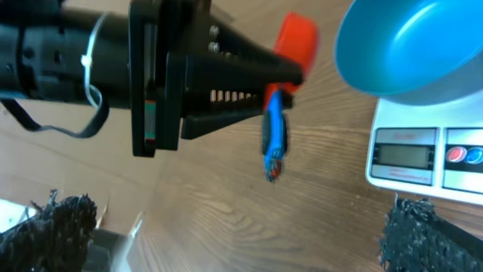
Horizontal move in the image needed to bring the scale at 452,155 to the small blue tag at 273,141: left.
Sideways direction for the bowl at 437,11 to reach alignment with the gripper, in image terms: left.
Sliding the bowl at 437,11 over to the scale at 452,155 would move it in the image in this vertical direction: down.
Toward the small blue tag at 273,141, the bowl at 437,11 must move in the image in this vertical direction: down.
